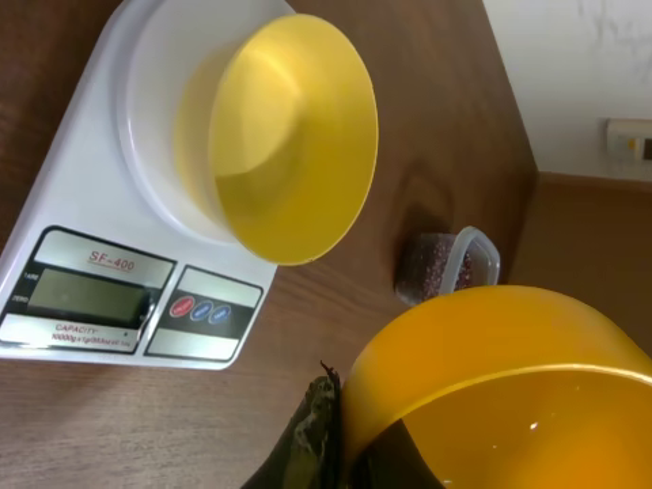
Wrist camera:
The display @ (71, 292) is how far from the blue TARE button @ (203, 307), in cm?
About 7.6 cm
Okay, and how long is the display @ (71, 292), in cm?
About 4.9 cm
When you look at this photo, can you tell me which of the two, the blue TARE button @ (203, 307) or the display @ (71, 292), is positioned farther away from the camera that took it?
The blue TARE button
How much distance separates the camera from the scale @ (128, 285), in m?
About 0.225 m
